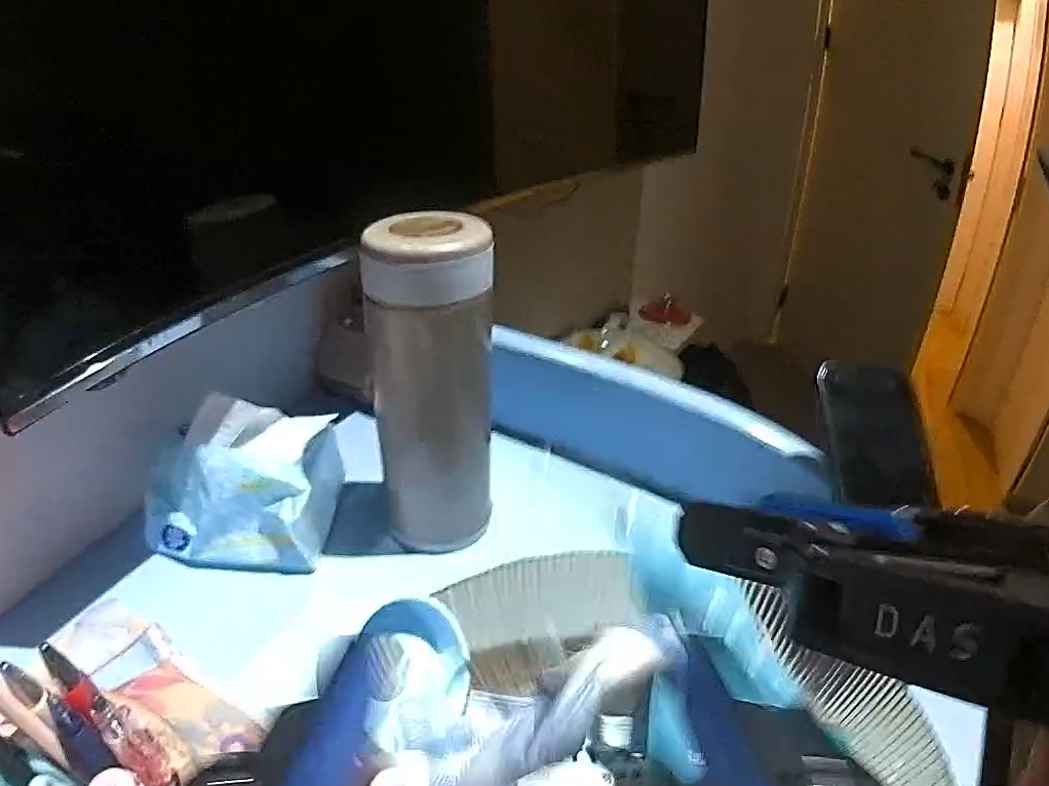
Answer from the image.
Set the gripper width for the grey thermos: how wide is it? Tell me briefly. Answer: Something like 6.6 cm.
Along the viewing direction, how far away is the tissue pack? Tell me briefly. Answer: Approximately 36.2 cm.
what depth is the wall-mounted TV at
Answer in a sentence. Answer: The depth is 26.3 cm.
